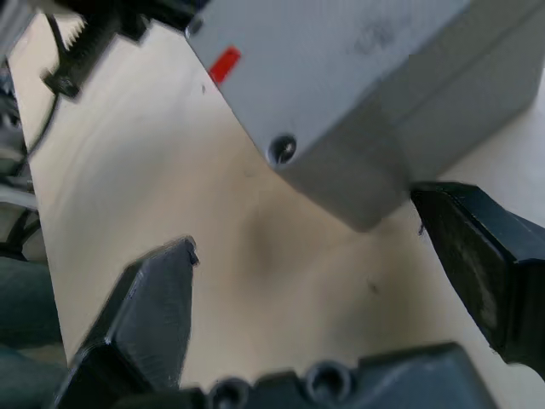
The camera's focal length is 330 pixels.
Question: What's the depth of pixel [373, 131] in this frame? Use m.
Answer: About 0.083 metres

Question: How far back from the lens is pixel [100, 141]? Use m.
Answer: About 0.287 metres

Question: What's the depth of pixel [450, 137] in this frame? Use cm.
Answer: About 10.3 centimetres

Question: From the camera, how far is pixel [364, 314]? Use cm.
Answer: About 11.5 centimetres

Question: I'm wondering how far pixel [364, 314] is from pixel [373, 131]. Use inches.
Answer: About 2.5 inches

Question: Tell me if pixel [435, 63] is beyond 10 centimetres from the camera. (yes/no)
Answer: No

